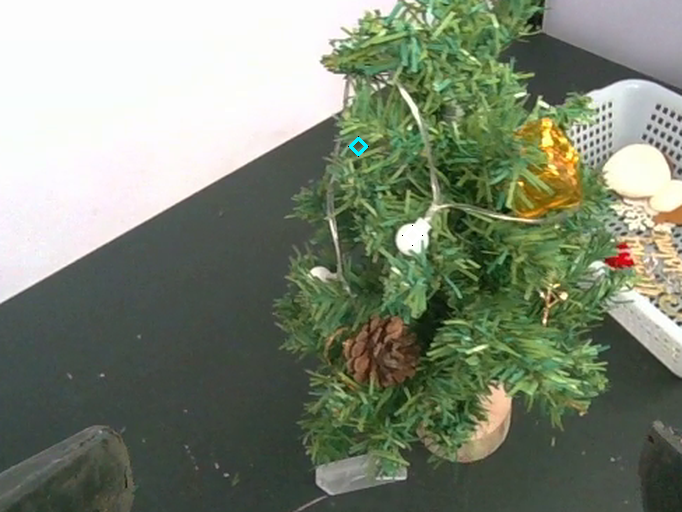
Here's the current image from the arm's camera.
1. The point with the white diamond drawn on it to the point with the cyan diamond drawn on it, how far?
~50 mm
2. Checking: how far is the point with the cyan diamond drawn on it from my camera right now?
~261 mm
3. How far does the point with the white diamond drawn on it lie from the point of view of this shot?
~255 mm
